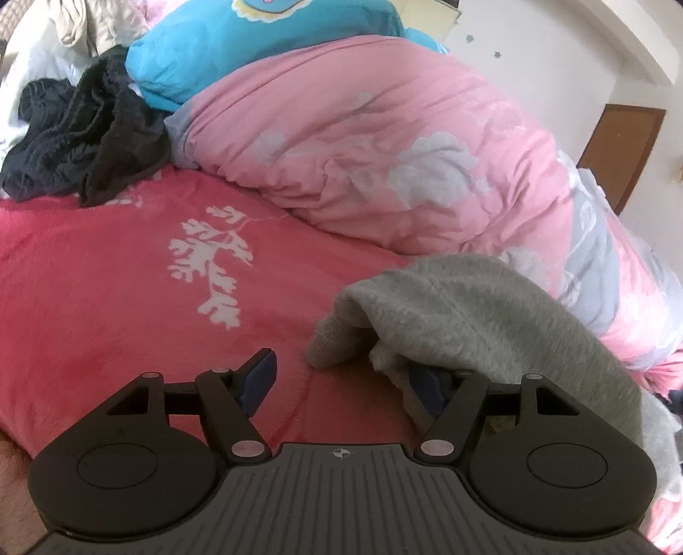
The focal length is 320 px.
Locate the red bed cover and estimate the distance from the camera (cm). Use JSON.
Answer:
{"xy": [107, 273], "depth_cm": 16.3}

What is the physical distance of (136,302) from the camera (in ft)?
0.527

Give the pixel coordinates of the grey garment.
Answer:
[491, 316]

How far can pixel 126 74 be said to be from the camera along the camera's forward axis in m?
0.308

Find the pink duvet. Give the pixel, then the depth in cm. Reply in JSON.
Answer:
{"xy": [384, 141], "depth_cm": 33.7}

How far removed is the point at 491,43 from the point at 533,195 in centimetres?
259.6

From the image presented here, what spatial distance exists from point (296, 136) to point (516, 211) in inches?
11.90

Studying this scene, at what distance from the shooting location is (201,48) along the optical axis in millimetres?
278

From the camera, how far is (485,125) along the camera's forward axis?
1.135 feet

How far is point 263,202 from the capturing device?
14.52 inches

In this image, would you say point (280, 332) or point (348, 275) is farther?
point (348, 275)

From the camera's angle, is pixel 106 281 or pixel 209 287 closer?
pixel 106 281

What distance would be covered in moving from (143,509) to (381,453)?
0.171 ft

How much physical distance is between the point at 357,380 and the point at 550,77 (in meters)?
3.131

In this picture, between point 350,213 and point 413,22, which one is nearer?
point 350,213

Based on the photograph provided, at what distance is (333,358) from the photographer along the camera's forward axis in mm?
187

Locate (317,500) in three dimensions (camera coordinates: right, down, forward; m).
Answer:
(-0.005, 0.040, 0.049)

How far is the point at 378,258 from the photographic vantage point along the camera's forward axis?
38.3 cm

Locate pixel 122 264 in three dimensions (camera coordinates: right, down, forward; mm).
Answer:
(-148, -12, 177)

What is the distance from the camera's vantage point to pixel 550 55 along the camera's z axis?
1.814m
